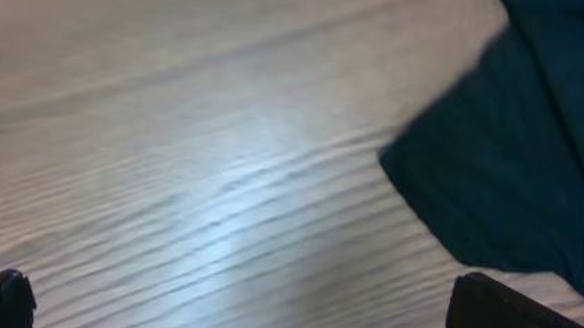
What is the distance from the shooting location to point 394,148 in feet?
0.97

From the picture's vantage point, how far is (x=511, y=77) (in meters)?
0.30

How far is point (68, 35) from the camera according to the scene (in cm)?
30.4

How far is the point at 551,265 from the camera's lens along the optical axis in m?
0.29

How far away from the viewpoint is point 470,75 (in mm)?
301

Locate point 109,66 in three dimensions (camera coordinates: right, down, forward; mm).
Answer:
(-130, -69, 302)

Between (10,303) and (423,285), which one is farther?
(423,285)

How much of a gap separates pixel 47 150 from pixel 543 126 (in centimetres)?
32.7

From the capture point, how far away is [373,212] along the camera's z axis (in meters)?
0.29

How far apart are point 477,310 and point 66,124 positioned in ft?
0.94

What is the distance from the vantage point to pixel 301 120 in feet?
0.98

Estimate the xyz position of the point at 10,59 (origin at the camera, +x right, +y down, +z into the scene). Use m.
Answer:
(-0.207, -0.076, 0.302)

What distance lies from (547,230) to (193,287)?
8.63 inches

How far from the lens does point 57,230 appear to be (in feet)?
0.95

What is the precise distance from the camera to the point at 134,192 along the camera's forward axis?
0.960ft

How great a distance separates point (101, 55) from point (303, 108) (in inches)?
5.84

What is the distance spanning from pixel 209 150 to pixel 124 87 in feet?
0.25

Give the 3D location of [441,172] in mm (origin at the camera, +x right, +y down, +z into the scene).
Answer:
(92, 5, 294)

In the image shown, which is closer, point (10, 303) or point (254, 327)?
point (10, 303)

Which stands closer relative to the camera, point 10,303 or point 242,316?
point 10,303

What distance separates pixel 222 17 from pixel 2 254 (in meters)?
0.22
